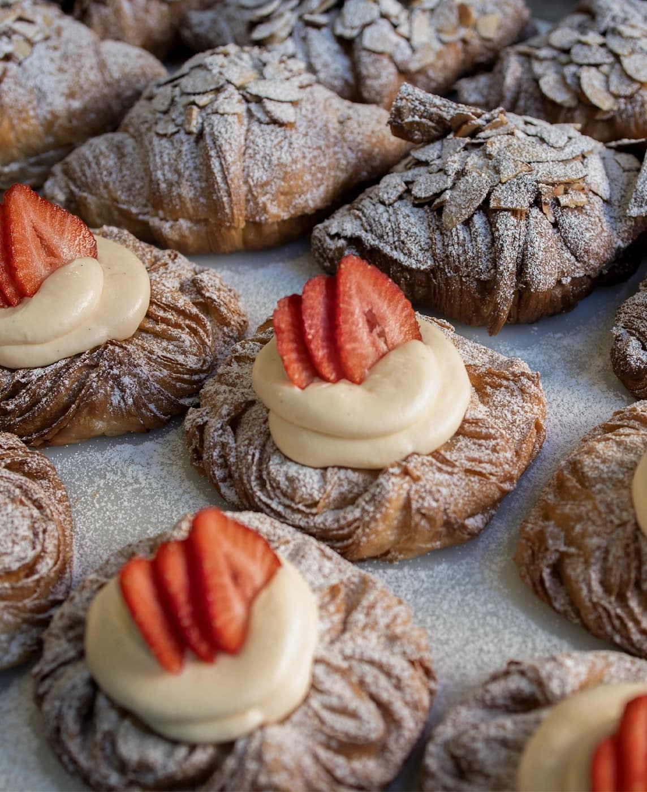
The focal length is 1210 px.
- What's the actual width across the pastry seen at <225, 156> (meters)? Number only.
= 0.077
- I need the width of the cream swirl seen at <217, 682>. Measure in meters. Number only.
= 0.057
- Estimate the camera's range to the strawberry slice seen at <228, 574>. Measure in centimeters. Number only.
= 31.6
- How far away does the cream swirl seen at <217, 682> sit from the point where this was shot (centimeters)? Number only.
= 30.8
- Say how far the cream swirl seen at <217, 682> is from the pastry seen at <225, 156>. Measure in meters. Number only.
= 0.218
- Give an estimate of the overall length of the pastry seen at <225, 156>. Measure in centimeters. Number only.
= 13.4
